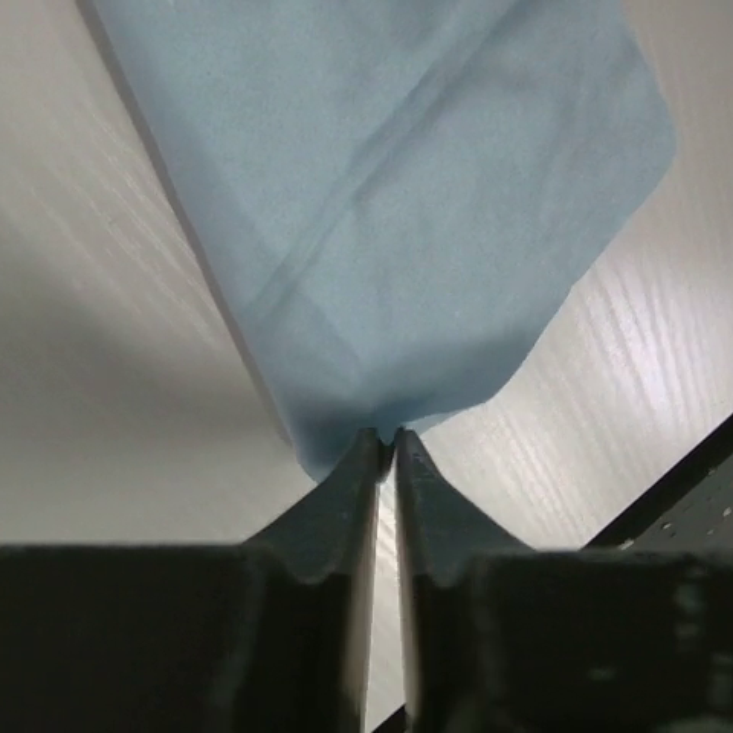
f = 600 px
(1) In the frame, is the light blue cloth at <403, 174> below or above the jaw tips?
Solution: above
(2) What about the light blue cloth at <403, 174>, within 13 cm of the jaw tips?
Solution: yes
